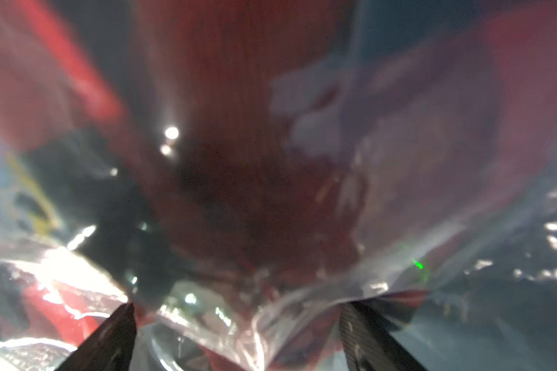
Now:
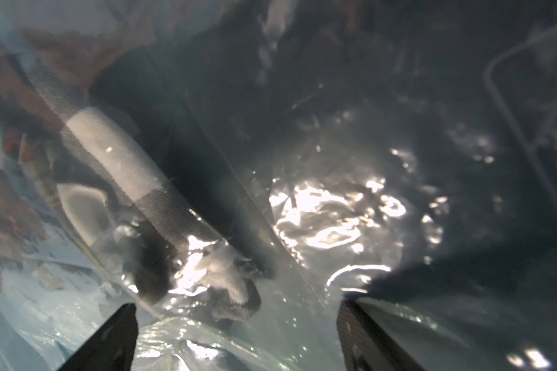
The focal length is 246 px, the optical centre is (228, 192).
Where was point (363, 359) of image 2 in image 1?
on the gripper
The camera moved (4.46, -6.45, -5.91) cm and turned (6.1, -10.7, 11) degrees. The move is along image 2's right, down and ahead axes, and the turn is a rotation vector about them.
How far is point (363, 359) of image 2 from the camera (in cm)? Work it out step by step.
In image 1: it moves with the camera, so can't triangulate
Estimated depth ≈ 8.1 cm
